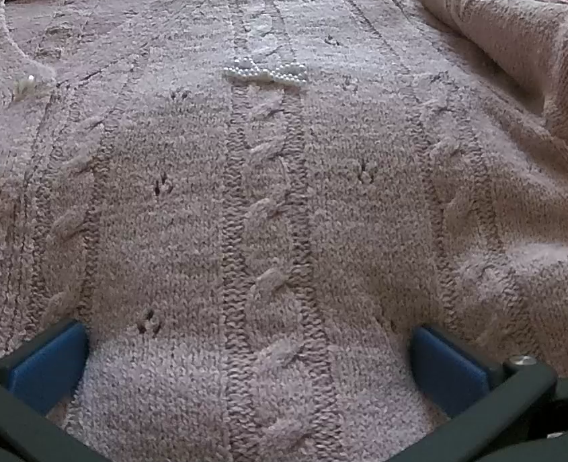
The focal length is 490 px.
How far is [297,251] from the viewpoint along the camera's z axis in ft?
0.51

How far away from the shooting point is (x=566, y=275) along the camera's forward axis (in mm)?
144

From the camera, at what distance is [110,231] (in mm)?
155

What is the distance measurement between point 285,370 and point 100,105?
0.14 meters

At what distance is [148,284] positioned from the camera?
0.470 feet

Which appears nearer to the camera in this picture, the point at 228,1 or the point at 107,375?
the point at 107,375

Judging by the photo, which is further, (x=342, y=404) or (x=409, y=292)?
(x=409, y=292)

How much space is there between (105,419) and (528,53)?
211 mm

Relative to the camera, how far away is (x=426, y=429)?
0.12 metres

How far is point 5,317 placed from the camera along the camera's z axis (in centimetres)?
13.3

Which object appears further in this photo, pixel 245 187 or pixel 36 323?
pixel 245 187

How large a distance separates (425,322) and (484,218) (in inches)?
1.83

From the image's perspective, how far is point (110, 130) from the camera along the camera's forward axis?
18.4 cm

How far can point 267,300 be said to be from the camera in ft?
0.47

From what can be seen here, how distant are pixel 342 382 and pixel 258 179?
0.07 meters

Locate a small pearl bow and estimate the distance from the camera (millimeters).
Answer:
(265, 73), 208 millimeters

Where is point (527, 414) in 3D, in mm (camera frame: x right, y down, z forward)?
(40, 30, 72)

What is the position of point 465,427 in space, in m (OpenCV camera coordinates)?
(0.028, 0.030, 0.068)
